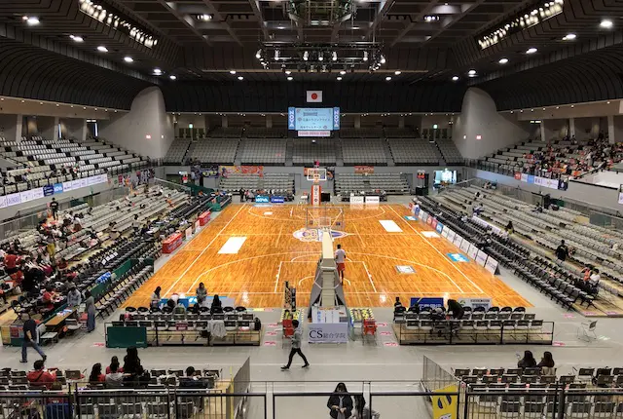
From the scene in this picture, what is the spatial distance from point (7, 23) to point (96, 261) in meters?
10.9

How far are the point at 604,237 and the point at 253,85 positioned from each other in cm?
3380

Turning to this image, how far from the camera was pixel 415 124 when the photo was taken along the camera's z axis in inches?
2180

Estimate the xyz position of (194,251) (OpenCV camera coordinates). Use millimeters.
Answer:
(-6315, 2280, 25750)

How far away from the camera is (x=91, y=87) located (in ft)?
120

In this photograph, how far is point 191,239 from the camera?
28.8 m

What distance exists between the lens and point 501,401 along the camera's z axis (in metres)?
8.02

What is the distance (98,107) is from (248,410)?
36149 millimetres

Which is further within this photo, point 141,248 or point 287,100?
point 287,100

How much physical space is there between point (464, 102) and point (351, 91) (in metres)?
11.3

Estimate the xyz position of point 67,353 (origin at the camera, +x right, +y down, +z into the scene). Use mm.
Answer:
(-6842, 4029, 13422)

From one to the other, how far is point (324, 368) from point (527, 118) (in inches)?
1515

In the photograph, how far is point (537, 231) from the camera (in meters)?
27.1

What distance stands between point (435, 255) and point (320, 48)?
1187 cm

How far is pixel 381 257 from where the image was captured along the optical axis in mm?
24609

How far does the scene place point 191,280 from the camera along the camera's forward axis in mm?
20688

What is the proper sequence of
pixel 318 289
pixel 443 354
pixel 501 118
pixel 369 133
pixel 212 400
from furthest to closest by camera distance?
1. pixel 369 133
2. pixel 501 118
3. pixel 318 289
4. pixel 443 354
5. pixel 212 400

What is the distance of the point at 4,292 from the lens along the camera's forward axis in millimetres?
17422

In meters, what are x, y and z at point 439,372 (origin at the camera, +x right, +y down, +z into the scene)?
(2.63, 3.35, 9.82)

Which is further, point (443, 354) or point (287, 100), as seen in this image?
point (287, 100)

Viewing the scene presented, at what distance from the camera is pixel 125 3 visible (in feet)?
70.9

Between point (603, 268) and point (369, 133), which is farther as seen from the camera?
point (369, 133)

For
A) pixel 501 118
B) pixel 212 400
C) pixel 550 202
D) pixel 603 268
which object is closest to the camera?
pixel 212 400
